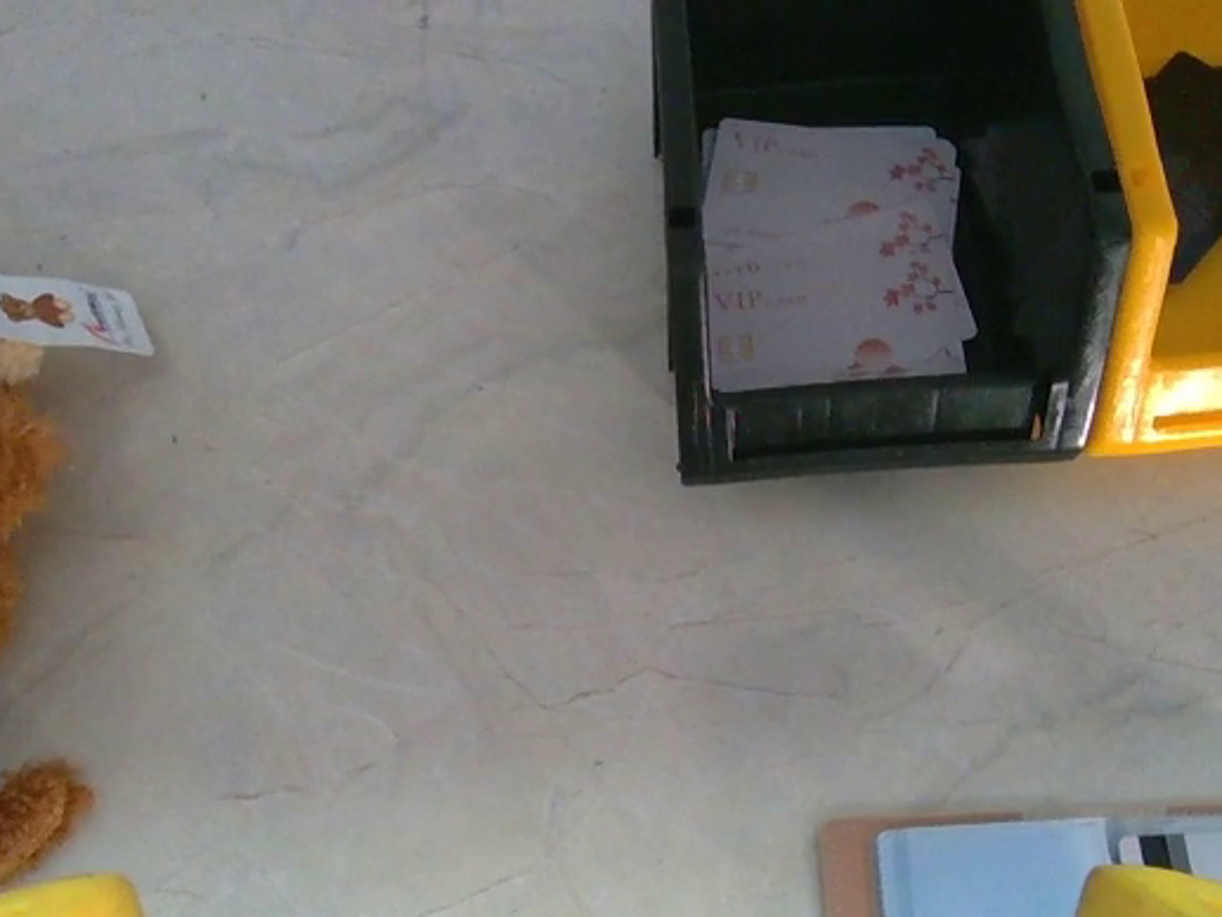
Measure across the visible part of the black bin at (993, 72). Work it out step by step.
Actual size ≈ 12.0 cm
Edges: (666, 242), (1126, 212)
Size in the image = √((1126 − 666)² + (242 − 212)²) = 461 px
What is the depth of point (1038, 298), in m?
0.277
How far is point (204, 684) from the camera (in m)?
0.304
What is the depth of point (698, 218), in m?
0.249
